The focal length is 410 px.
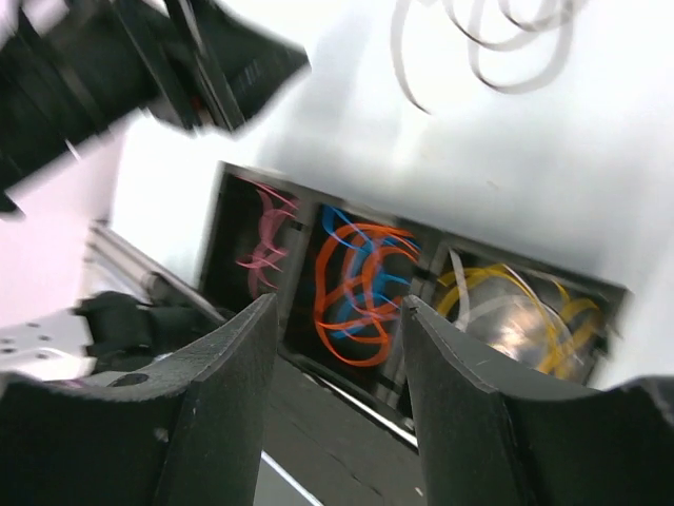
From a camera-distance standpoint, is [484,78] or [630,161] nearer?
[630,161]

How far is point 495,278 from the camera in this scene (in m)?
0.345

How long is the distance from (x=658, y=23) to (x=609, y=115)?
64 mm

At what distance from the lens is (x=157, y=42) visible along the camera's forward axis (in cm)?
21.5

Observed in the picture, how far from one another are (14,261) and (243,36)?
0.637 metres

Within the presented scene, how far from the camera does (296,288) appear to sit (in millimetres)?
378

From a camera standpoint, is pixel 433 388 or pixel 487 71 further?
pixel 487 71

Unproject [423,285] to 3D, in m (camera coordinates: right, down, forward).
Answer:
(0.060, 0.022, 0.302)

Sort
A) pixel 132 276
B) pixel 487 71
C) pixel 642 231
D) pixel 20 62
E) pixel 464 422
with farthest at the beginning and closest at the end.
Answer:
pixel 132 276 > pixel 487 71 > pixel 642 231 > pixel 20 62 > pixel 464 422

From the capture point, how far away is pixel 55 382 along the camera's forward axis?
414 millimetres

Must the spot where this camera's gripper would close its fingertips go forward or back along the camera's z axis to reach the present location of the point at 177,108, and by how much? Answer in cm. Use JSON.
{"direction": "forward", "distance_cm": 8.5}

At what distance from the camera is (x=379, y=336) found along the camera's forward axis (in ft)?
1.311

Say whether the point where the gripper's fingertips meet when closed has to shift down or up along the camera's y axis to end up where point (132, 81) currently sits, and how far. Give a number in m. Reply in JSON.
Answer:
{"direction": "up", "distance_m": 0.111}

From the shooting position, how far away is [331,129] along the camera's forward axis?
438 mm

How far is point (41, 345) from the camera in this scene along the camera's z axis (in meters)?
0.396

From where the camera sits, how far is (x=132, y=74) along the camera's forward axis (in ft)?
0.721

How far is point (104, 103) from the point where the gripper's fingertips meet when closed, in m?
0.172

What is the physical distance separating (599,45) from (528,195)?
11.8 cm

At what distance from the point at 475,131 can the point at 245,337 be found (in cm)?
31.6

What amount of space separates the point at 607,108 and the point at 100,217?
756mm

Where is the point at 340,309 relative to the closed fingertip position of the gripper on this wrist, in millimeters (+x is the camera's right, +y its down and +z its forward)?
(0, 38, 275)

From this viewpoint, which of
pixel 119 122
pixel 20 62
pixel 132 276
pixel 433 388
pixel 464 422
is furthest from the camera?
pixel 132 276

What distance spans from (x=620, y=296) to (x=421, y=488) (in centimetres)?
25.6

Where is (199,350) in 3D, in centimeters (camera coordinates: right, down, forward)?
(-3.2, 2.1, 9.1)

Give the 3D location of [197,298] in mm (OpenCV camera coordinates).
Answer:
(-196, 59, 559)

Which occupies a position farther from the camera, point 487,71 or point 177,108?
point 487,71

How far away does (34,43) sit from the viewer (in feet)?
0.656
